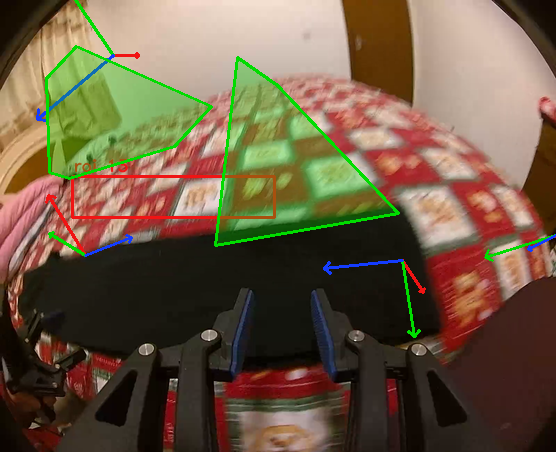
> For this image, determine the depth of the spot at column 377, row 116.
About 39.3 cm
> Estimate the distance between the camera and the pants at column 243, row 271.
About 19.3 cm
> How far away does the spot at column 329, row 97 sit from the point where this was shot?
About 56.3 cm
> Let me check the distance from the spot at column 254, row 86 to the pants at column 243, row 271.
About 133.1 cm
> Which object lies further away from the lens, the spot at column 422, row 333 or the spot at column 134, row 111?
The spot at column 134, row 111
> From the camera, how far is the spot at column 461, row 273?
About 14.7 cm
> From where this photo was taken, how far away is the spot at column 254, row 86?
About 108.2 cm
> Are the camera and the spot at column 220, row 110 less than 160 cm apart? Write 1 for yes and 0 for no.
1
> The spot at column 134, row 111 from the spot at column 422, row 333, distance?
About 273.2 cm
